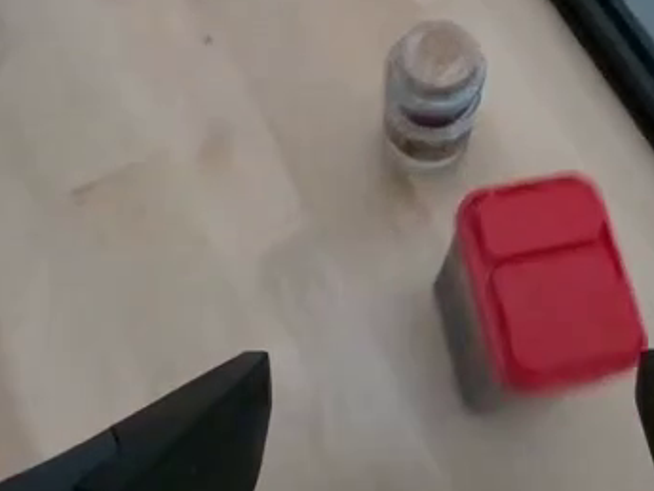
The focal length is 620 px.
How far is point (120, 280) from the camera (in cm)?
26.4
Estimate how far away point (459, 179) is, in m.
0.284
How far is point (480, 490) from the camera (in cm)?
24.2
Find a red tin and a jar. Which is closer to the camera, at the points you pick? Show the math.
Red tin: pixel (542, 297), depth ≈ 18.3 cm
Jar: pixel (438, 86), depth ≈ 23.1 cm
Comparison: 18.3 < 23.1
Closer: red tin
